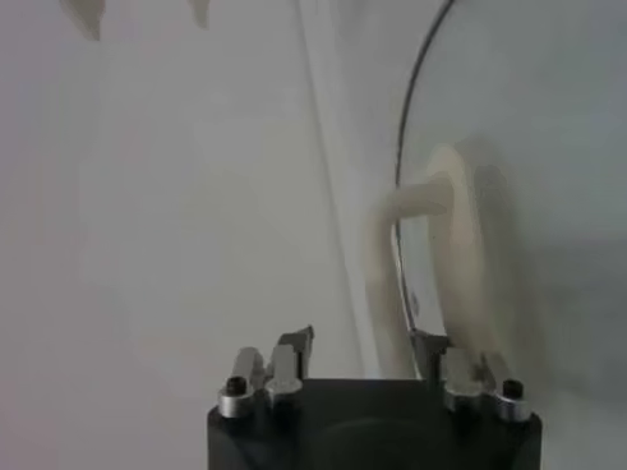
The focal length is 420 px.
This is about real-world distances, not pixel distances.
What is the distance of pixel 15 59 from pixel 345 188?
43.5 centimetres

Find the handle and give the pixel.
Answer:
(385,266)

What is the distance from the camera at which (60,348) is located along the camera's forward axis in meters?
0.52

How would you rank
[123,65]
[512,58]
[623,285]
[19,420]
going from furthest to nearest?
[123,65]
[19,420]
[512,58]
[623,285]

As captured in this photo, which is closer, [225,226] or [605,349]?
[605,349]

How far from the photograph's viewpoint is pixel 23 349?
51.0 centimetres

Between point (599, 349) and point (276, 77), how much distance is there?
0.54 meters

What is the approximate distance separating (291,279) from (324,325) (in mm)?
79

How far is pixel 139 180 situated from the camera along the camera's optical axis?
554mm

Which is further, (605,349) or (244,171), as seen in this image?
(244,171)

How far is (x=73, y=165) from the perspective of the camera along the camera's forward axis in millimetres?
541

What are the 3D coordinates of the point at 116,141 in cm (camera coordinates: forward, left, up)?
(55.4, 24.8, 11.9)

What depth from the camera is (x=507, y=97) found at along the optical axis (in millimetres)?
191

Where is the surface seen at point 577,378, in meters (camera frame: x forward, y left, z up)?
(0.183, -0.122, -0.066)

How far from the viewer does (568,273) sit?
175 mm

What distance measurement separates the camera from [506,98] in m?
0.19

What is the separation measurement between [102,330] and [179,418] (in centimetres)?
14.4

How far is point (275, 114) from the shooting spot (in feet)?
1.96
